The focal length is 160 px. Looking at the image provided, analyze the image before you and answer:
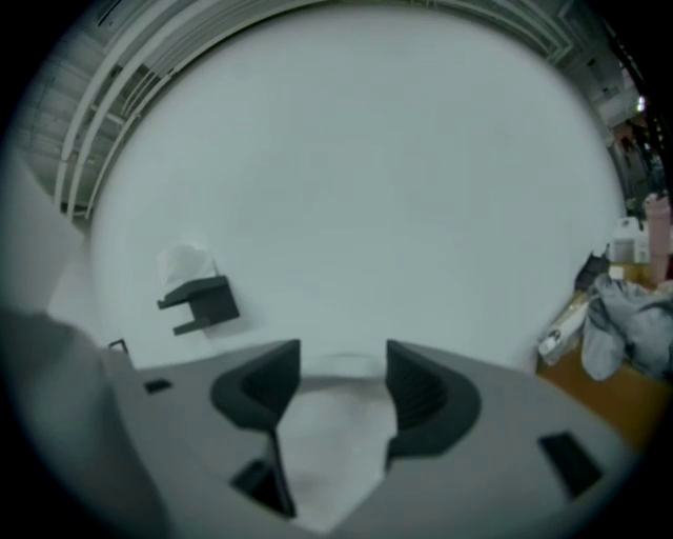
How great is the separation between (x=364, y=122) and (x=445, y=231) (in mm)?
285

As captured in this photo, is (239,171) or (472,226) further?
(239,171)

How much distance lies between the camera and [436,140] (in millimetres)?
261

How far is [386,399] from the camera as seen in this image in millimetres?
289

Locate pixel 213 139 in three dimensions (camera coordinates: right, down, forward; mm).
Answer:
(-358, -354, 304)

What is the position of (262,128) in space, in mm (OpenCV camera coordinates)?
(-190, -330, 291)

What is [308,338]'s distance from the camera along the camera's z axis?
0.974 feet

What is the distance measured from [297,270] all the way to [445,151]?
40.1cm

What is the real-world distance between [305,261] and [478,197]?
0.387 metres

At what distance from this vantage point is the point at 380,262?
11.06 inches

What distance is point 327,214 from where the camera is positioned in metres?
0.285

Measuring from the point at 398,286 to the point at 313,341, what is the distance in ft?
0.643

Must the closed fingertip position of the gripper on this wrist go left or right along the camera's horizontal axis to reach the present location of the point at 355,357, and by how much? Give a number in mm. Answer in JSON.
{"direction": "right", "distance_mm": 38}

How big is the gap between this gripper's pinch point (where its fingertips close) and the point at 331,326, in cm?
19.8

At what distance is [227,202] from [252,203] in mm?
73

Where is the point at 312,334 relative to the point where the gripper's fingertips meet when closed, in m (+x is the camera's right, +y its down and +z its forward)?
(-0.048, 0.085, 0.189)

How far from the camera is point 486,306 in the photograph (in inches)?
10.45

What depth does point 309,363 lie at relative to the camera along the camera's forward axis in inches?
11.79

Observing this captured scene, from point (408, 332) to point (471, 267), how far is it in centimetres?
18.2

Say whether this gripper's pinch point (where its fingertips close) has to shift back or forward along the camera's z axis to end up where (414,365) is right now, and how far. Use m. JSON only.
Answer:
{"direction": "back", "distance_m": 0.045}

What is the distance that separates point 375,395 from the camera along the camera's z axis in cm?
29.0

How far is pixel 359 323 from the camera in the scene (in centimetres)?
28.8

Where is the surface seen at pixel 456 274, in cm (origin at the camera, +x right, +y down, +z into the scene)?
(22.8, 1.9, 27.0)
